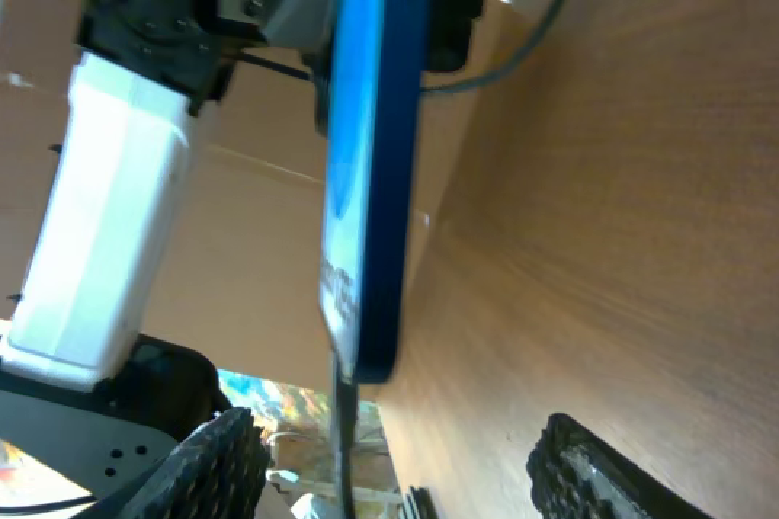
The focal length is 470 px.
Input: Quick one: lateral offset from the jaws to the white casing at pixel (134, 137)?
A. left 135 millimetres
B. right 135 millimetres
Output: A
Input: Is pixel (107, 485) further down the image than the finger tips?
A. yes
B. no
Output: A
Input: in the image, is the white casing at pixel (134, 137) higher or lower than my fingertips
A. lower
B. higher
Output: B
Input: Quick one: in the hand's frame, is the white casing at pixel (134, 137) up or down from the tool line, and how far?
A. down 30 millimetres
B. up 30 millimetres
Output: B
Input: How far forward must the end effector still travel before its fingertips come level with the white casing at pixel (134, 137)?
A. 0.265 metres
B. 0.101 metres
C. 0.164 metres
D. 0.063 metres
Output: C
